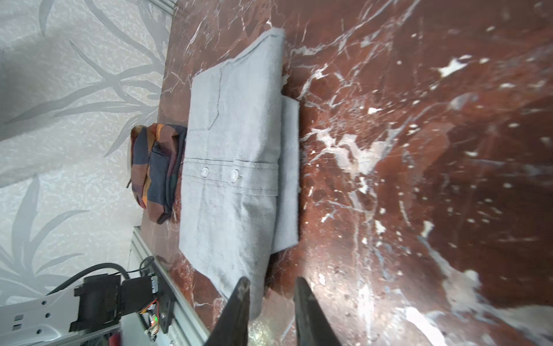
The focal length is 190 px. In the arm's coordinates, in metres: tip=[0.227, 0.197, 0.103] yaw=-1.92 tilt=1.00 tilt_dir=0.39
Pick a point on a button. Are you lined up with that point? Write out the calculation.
Button: at (235, 174)
Where the gripper would land if lowered vertically: (350, 257)
Gap right in the picture: about -0.088 m
Gap up in the picture: about 0.070 m
Picture right, in the arm's axes = (cos(yaw), sin(yaw)) = (cos(-1.92), sin(-1.92)) = (-0.342, -0.940)
Picture up, in the arm's axes = (-sin(yaw), cos(yaw)) = (0.940, -0.342)
Move = gap right * picture right + gap up * picture up = -0.088 * (-0.342, -0.940) + 0.070 * (0.940, -0.342) = (0.096, 0.059) m
New position = tip + move = (0.227, 0.197) + (0.096, 0.059) = (0.323, 0.256) m
Distance to move = sqrt(0.096^2 + 0.059^2) = 0.113 m
Lined up (within 0.02 m)? 0.113 >= 0.02, so no
